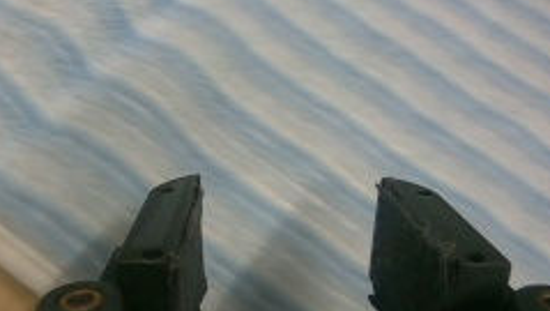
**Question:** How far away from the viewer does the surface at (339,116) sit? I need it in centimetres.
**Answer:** 15.7 centimetres.

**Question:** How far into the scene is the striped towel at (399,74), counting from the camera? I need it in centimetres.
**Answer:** 17.1 centimetres.

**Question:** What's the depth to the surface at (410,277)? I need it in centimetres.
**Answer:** 8.4 centimetres.

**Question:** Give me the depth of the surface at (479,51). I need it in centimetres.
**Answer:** 18.6 centimetres.

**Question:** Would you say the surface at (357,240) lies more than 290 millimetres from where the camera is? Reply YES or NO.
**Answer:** NO.

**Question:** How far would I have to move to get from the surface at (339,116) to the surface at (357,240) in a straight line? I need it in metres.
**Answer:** 0.040 metres.

